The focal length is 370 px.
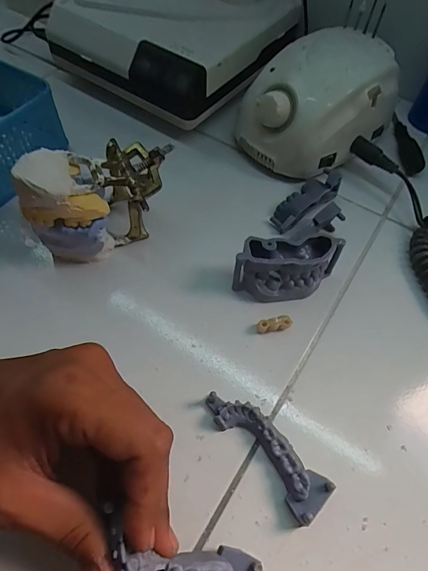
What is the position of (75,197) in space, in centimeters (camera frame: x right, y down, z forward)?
(-9.3, -5.9, 25.0)

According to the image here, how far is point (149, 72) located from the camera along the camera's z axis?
350mm

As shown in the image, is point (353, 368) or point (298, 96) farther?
point (298, 96)

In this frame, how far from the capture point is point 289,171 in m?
0.348

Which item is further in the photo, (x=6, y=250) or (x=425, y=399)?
(x=6, y=250)

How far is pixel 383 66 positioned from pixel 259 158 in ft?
0.425

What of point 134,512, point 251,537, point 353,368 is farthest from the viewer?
point 353,368

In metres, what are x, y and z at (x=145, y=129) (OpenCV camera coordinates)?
(-0.072, -0.164, 0.392)

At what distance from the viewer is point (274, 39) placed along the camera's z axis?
391mm

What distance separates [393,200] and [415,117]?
0.126m

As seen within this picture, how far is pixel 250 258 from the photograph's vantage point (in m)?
0.261

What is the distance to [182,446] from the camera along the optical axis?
23.4 cm

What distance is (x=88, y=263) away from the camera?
11.74 inches

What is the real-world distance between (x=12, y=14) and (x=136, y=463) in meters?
0.551

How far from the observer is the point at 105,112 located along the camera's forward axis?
1.332 feet

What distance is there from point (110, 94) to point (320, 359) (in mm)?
332

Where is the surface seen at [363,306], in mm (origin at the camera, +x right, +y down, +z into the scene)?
(117, 16, 292)

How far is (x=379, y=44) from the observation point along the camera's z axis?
336mm

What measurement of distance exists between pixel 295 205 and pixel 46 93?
22.5cm

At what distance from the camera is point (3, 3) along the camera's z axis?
0.474m

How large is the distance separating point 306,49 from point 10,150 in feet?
0.884

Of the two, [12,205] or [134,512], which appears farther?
[12,205]

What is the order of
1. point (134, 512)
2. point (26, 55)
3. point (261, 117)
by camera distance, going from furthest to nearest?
point (26, 55) > point (261, 117) > point (134, 512)
